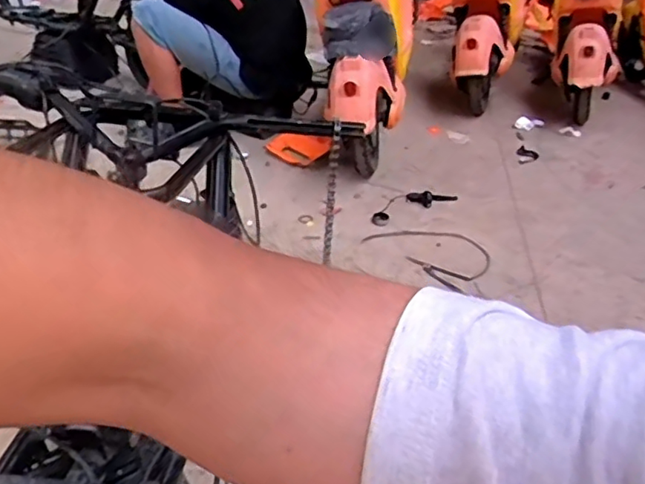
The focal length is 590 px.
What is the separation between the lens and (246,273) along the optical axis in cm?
17.1

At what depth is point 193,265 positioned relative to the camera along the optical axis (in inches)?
6.55

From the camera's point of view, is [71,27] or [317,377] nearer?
[317,377]

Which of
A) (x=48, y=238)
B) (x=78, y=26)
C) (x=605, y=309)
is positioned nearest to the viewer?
(x=48, y=238)

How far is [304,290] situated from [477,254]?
61.26 inches

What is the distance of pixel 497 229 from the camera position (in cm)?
179.8

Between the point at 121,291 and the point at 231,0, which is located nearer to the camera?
the point at 121,291

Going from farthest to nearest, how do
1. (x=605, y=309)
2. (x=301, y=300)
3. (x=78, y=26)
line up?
(x=78, y=26) > (x=605, y=309) > (x=301, y=300)

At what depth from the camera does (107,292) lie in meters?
0.154

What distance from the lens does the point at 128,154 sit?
2.459 feet

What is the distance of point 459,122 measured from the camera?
8.337 feet

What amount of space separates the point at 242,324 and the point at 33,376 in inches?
2.21

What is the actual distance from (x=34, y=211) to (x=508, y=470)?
0.141 m

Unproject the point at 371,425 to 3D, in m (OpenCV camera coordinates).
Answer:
(0.013, 0.050, 0.158)

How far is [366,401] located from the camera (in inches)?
6.29

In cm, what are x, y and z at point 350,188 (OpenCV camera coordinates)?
(9.5, -17.8, 195.8)

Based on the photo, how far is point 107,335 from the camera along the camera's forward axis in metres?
0.156

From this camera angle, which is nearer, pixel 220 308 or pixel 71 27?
pixel 220 308

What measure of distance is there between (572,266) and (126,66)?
201.9 cm

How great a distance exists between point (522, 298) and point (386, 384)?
4.839 ft

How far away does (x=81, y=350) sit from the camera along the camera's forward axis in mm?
157

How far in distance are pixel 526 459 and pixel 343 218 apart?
1576 millimetres

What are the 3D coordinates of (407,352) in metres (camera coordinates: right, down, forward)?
(0.024, 0.032, 0.165)
